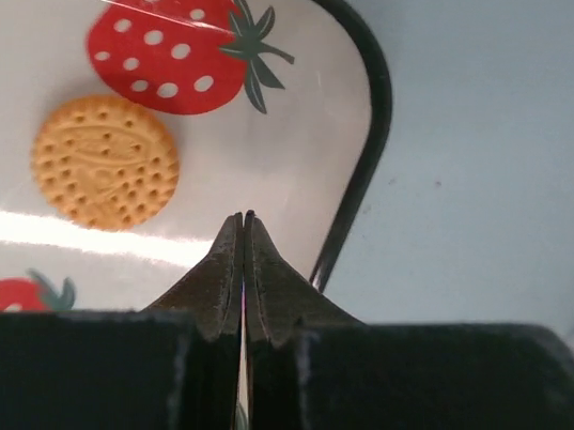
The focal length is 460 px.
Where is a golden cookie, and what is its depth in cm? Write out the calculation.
Location: (104, 165)
Endpoints: (48, 119), (164, 206)
Size in the image = √((164 - 48)² + (206 - 119)²) = 145 px
Physical size ≈ 4.7 cm
Distance = focal length · physical size / size in the image = 460 · 4.7 / 145 = 14.9 cm
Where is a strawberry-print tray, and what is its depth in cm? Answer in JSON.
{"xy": [53, 12], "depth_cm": 14.2}
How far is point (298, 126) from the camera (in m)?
0.162
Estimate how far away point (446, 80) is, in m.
0.161
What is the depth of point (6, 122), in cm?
15.5
